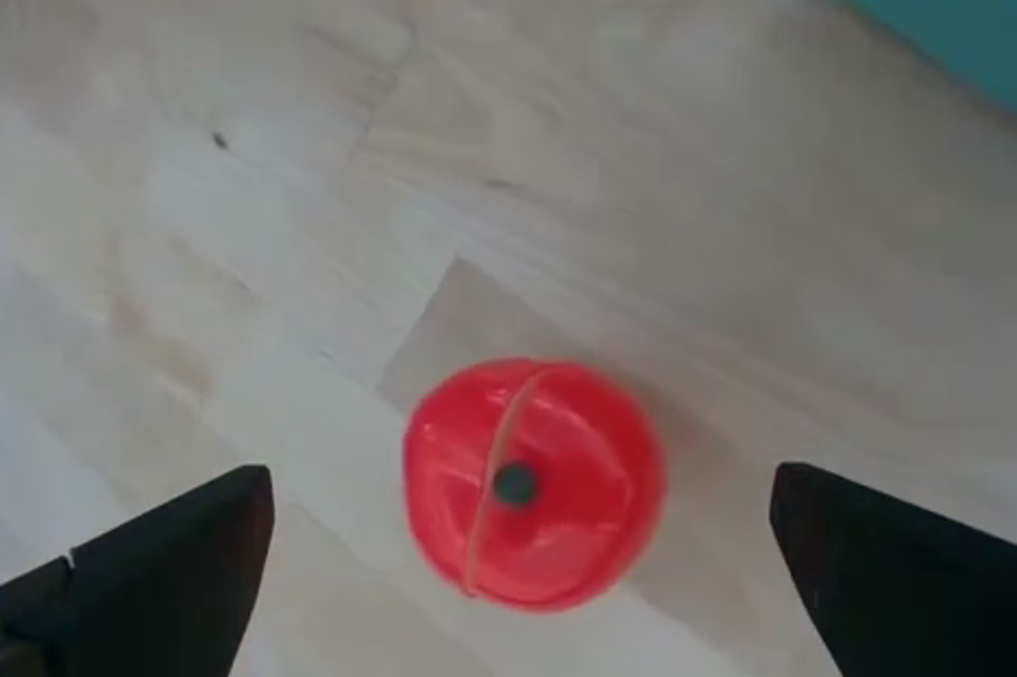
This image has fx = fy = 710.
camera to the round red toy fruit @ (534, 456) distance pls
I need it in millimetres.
137mm
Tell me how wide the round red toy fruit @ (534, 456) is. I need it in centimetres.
5.5cm
